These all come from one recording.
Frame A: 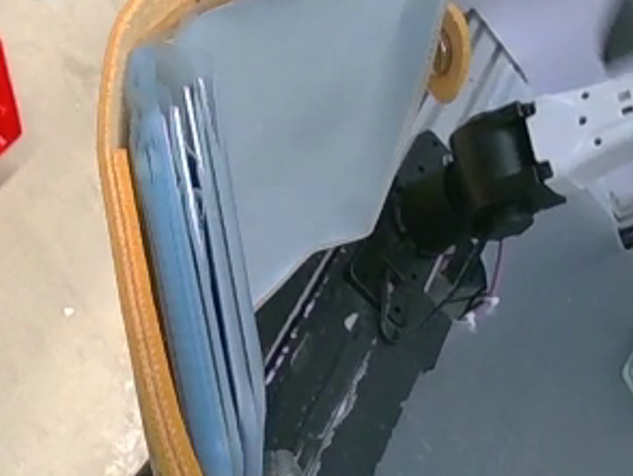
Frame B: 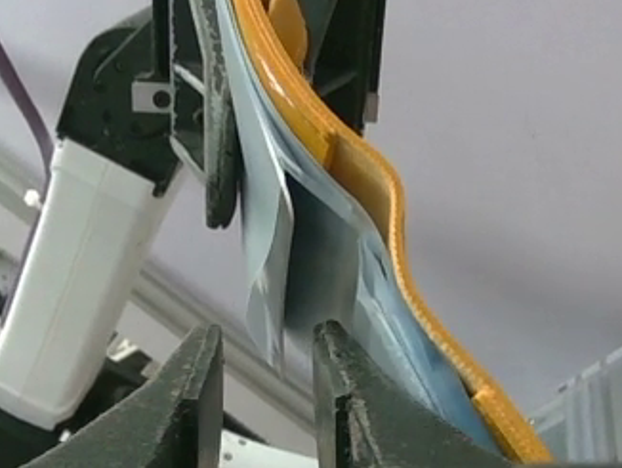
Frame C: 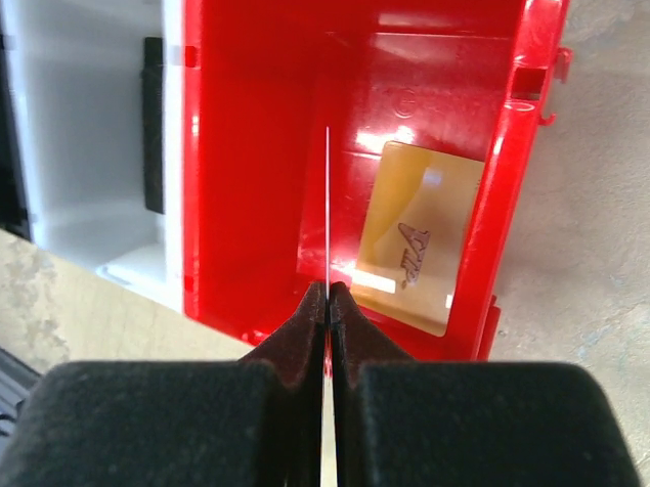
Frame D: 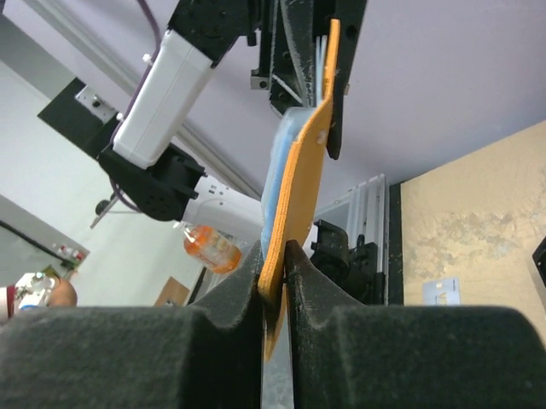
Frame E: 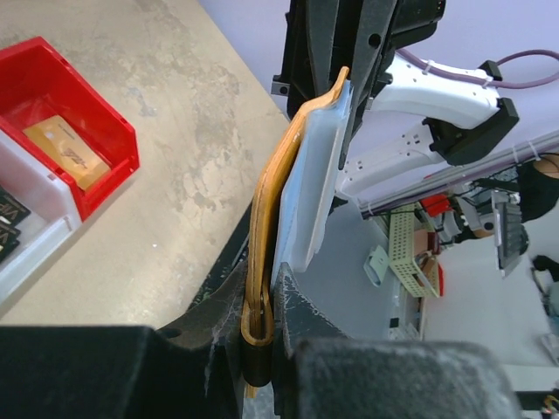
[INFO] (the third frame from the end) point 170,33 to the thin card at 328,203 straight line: 10.2 cm
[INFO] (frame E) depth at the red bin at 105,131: 44.5 cm
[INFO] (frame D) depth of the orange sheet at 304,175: 13.4 cm
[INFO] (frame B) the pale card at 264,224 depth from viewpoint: 14.7 cm
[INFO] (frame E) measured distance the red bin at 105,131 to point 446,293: 334.2 cm
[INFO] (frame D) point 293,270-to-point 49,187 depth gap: 231.5 cm
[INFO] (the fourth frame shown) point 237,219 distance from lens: 48.3 cm
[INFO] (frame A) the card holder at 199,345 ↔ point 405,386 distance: 57.9 cm
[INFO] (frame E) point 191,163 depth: 60.1 cm
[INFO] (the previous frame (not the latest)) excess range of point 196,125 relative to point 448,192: 18.2 cm
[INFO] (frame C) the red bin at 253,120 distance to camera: 16.8 cm
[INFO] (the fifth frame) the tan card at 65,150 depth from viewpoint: 43.6 cm
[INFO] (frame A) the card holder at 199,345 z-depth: 10.0 cm
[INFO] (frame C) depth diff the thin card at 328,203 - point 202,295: 3.7 cm
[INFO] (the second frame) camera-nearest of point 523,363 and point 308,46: point 308,46
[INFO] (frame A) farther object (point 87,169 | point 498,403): point 498,403
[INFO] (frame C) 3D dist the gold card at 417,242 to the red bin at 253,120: 9.4 cm
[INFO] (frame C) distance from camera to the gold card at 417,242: 19.3 cm
